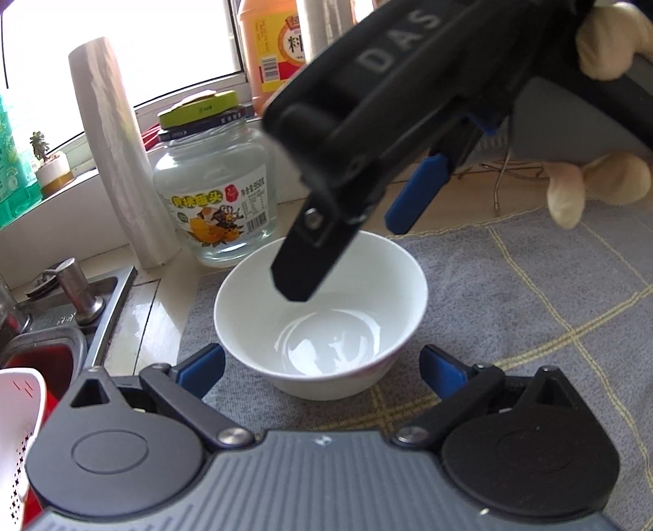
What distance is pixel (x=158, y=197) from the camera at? Estimated at 27.0 cm.
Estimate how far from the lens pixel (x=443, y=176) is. 15.3 cm from the camera.
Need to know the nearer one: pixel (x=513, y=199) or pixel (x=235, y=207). The closer one is pixel (x=235, y=207).
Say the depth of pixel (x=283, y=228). It's roughly 31.7 cm from the lens.
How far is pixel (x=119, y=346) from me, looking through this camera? About 21.0 cm.
